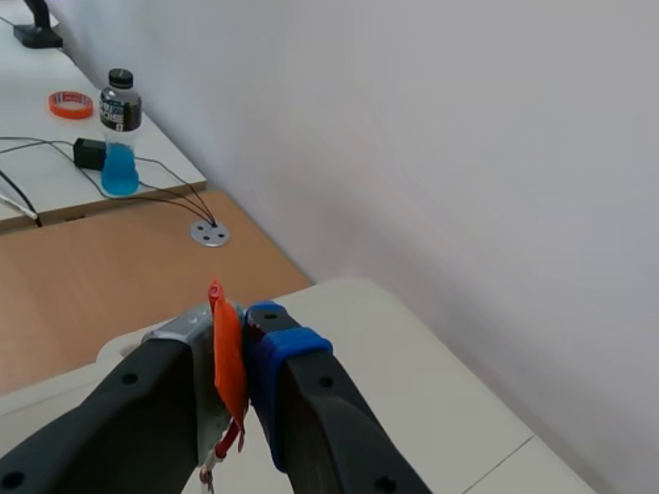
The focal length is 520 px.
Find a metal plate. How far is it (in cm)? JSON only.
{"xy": [208, 235], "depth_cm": 96.3}
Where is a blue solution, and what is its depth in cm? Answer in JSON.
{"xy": [120, 178], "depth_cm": 96.0}
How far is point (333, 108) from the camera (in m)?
0.782
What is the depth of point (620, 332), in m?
0.567
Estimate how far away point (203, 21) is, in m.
0.953
